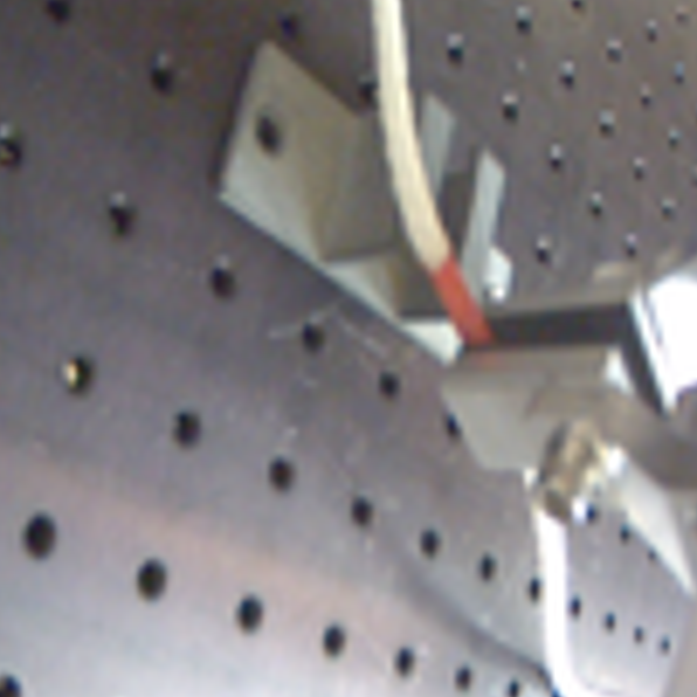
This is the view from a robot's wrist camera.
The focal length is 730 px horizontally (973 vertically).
I need to know which is nearer the camera, the surface at x=231, y=148 or the surface at x=548, y=141.
(A) the surface at x=548, y=141
(B) the surface at x=231, y=148
-> B
Compute the depth of the surface at x=307, y=265 in camera coordinates.
(A) 21.0 inches
(B) 6.4 inches
(C) 11.6 inches
(D) 3.5 inches
-> B
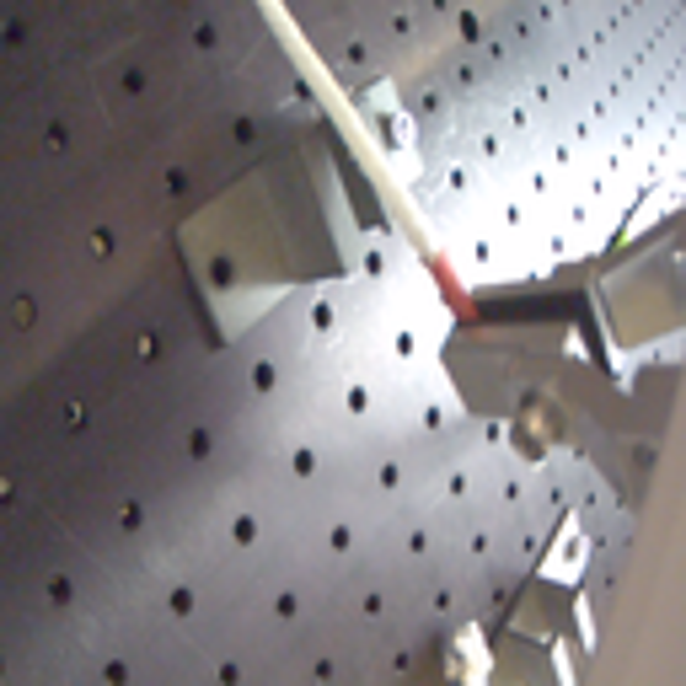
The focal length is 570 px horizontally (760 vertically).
I need to know which is nearer the camera, the surface at x=152, y=211 or the surface at x=619, y=158.
(A) the surface at x=152, y=211
(B) the surface at x=619, y=158
-> A
Compute the depth of the surface at x=602, y=77 in camera coordinates.
(A) 10.9 inches
(B) 18.0 inches
(C) 6.6 inches
(D) 4.0 inches
-> A
